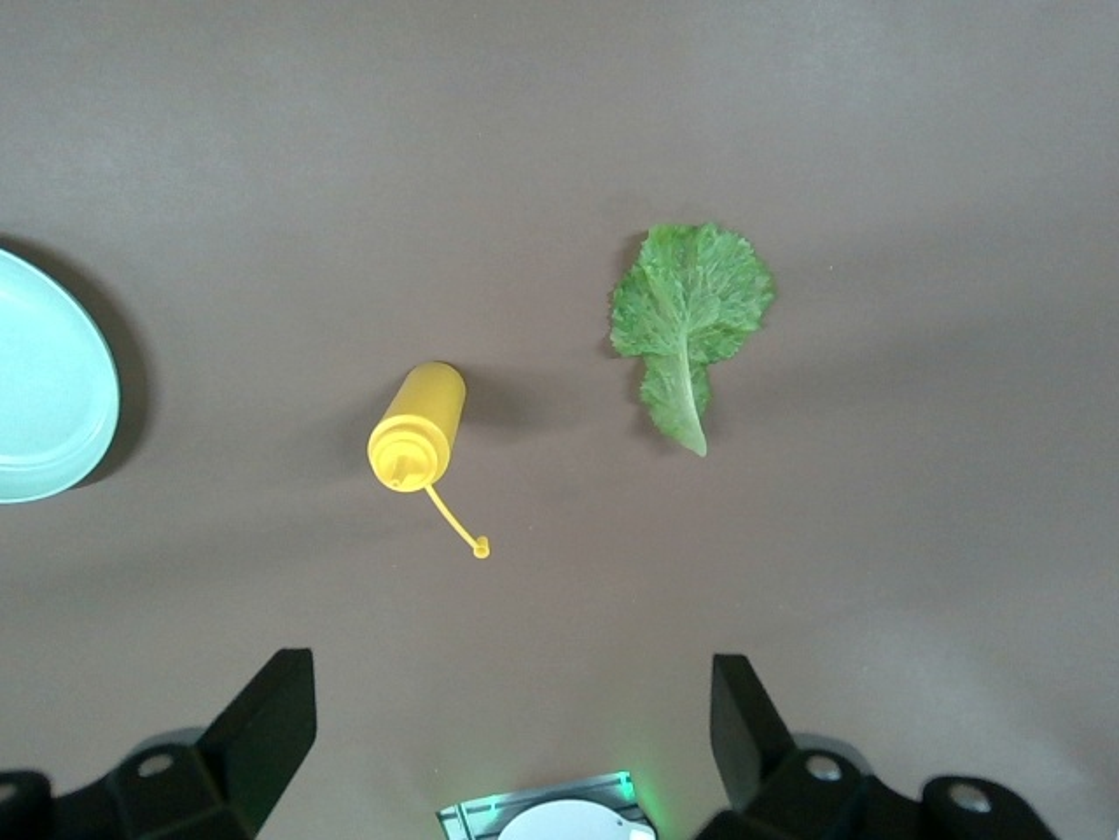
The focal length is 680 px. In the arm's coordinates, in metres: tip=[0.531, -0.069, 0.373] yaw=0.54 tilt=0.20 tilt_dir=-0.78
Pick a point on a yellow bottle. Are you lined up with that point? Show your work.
Yellow bottle: pixel (413, 436)
Where the gripper would land: (518, 351)
Offset right in the image ≈ -0.061 m
Offset up in the image ≈ -0.017 m
Image right, in the arm's axes = (cos(yaw), sin(yaw)) = (cos(0.54), sin(0.54)) = (0.858, 0.514)
Image up, in the arm's axes = (-sin(yaw), cos(yaw)) = (-0.514, 0.858)
Move = offset right * image right + offset up * image up = -0.061 * (0.858, 0.514) + (-0.017) * (-0.514, 0.858) = (-0.044, -0.046) m
Goal = tip + move = (0.531, -0.069) + (-0.044, -0.046) = (0.487, -0.115) m
Length of the move = sqrt((-0.044)^2 + (-0.046)^2) = 0.064 m
Lined up (within 0.02 m)? 0.064 >= 0.02, so no
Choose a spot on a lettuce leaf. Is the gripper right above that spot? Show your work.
Lettuce leaf: pixel (693, 296)
Where the gripper would land: (518, 351)
Offset right in the image ≈ 0.128 m
Offset up in the image ≈ 0.041 m
Image right, in the arm's axes = (cos(yaw), sin(yaw)) = (cos(0.54), sin(0.54)) = (0.858, 0.514)
Image up, in the arm's axes = (-sin(yaw), cos(yaw)) = (-0.514, 0.858)
Move = offset right * image right + offset up * image up = 0.128 * (0.858, 0.514) + 0.041 * (-0.514, 0.858) = (0.089, 0.101) m
Goal = tip + move = (0.531, -0.069) + (0.089, 0.101) = (0.620, 0.032) m
Length of the move = sqrt(0.089^2 + 0.101^2) = 0.135 m
Lined up (within 0.02 m)? 0.135 >= 0.02, so no
